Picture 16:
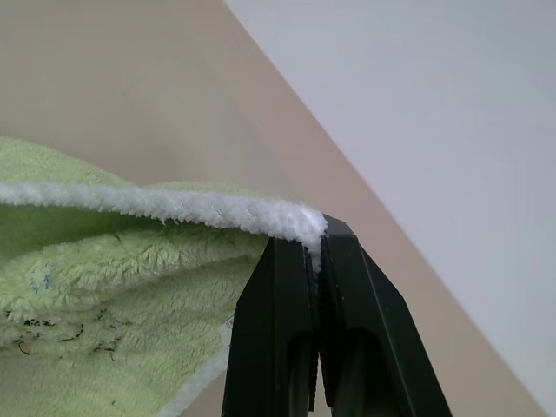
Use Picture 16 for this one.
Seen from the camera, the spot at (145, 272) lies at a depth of 9.0 cm.
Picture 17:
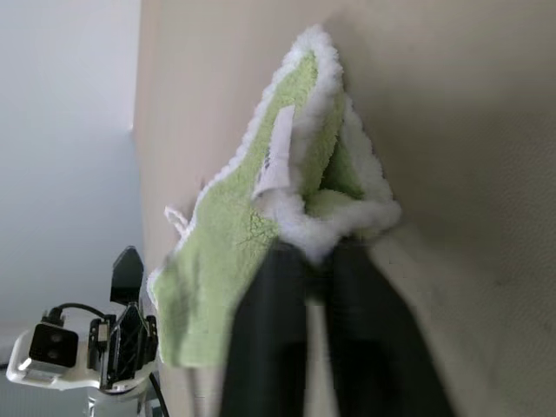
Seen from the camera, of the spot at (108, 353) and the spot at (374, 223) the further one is the spot at (108, 353).
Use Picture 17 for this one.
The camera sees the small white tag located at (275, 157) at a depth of 9.8 cm.
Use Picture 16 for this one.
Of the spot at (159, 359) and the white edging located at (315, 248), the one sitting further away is the spot at (159, 359).
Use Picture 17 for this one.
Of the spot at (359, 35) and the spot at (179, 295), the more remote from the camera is the spot at (179, 295).
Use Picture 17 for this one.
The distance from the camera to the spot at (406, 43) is 10.2 cm.
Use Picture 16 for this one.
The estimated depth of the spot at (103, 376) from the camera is 13.3 cm.
